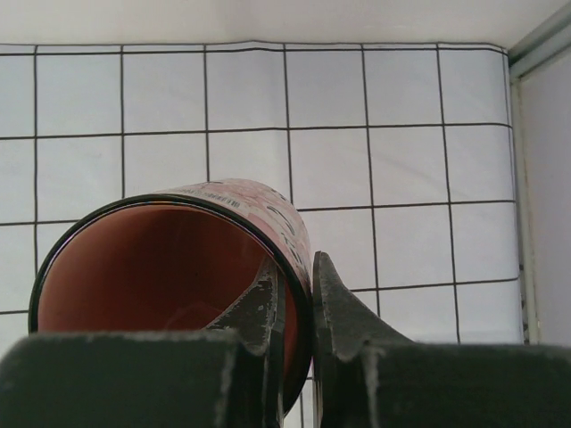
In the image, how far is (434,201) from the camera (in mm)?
394

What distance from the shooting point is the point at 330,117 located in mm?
395

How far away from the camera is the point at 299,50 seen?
0.399 meters

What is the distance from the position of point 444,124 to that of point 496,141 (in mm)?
60

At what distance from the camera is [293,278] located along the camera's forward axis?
0.346 ft

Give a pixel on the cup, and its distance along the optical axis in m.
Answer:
(165, 286), 0.163 m

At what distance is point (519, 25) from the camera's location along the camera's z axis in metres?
0.376

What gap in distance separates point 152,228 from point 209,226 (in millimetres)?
29

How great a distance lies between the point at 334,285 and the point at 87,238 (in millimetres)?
75

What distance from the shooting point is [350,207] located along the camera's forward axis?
390 millimetres

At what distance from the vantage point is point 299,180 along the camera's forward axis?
39.0 centimetres

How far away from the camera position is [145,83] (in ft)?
1.281

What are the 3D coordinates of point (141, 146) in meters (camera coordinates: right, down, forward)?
(-0.141, -0.066, 0.386)

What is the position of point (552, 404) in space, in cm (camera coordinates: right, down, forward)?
(2.1, 1.5, 2.8)

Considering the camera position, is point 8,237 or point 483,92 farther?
point 483,92

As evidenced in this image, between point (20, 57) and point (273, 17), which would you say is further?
point (20, 57)

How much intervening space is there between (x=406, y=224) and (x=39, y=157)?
0.368m
